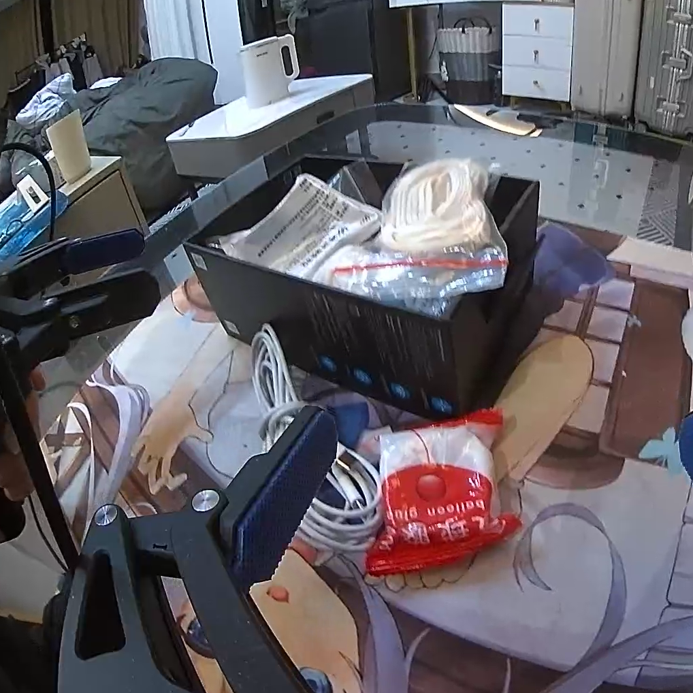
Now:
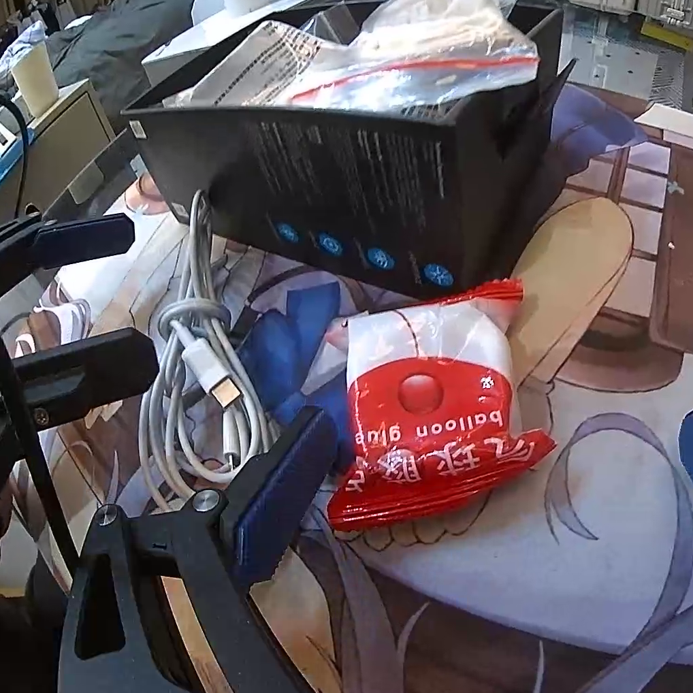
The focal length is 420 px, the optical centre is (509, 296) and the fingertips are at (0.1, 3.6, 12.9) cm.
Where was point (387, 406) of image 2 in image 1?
[408, 495]
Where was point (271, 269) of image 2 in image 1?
[313, 387]
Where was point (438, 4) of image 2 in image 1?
[439, 188]
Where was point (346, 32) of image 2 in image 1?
[368, 188]
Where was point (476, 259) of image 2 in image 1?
[469, 394]
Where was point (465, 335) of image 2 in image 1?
[462, 449]
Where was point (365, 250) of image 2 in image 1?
[389, 383]
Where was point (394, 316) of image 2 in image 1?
[412, 435]
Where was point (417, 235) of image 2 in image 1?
[426, 381]
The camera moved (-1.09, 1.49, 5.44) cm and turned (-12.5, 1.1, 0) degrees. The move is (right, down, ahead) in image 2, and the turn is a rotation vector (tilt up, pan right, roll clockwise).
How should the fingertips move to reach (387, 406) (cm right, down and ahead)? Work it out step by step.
Match in image 1: (408, 495)
Lens distortion: too large to triangulate
Depth ≈ 9.9 cm
Right of the camera ≈ -3.0 cm
Down from the camera ≈ 2.8 cm
From the fingertips = (right, down, depth) - fingertips = (-3.0, 2.8, 9.9) - (0.1, 3.6, 12.9) = (-3.1, -0.8, -3.0) cm
Between the fingers? maybe
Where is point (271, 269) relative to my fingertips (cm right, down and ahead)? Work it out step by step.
Match in image 1: (313, 387)
Lens distortion: too large to triangulate
Depth ≈ 15.2 cm
Right of the camera ≈ -9.7 cm
Down from the camera ≈ -1.1 cm
From the fingertips = (right, down, depth) - fingertips = (-9.7, -1.1, 15.2) - (0.1, 3.6, 12.9) = (-9.8, -4.7, 2.3) cm
Between the fingers? no
